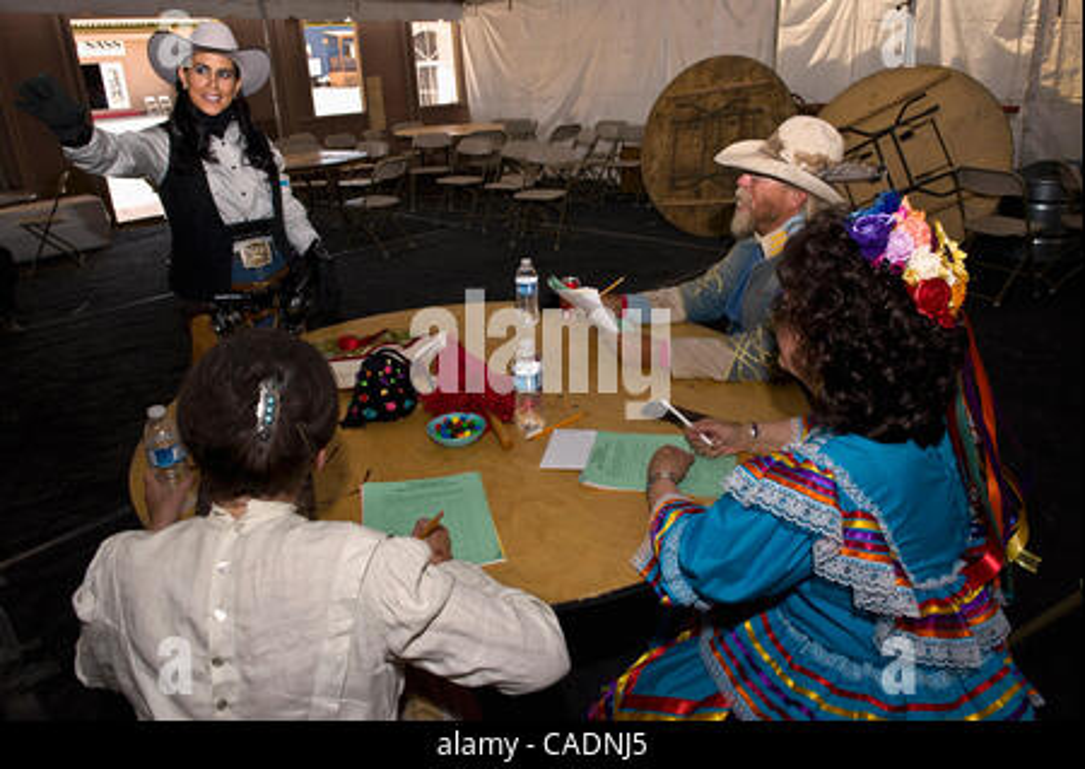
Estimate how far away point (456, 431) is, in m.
1.840
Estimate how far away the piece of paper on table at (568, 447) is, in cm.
174.7
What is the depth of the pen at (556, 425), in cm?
188.1
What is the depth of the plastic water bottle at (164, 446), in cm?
165.2
